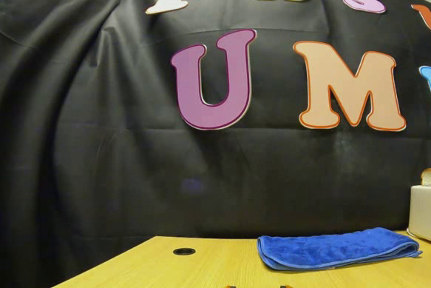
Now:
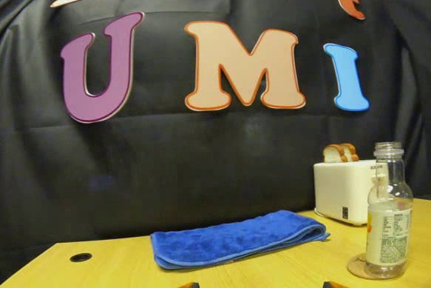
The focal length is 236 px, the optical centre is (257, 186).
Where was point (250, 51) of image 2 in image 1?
[354, 73]
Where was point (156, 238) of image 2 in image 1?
[263, 241]
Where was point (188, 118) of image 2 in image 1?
[299, 134]
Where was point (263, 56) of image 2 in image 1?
[366, 78]
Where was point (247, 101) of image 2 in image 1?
[354, 122]
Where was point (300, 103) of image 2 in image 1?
[401, 126]
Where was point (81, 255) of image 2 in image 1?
[184, 250]
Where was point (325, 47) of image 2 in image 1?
[420, 69]
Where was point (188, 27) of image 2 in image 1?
[296, 46]
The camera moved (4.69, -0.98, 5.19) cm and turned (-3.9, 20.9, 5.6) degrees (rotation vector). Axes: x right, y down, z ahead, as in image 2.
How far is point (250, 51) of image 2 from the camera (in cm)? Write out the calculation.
In image 1: (354, 73)
Lens distortion: too large to triangulate
Depth ≈ 57.0 cm
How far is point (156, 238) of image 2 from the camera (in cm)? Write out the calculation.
In image 1: (263, 241)
Lens distortion: too large to triangulate
Depth ≈ 44.0 cm
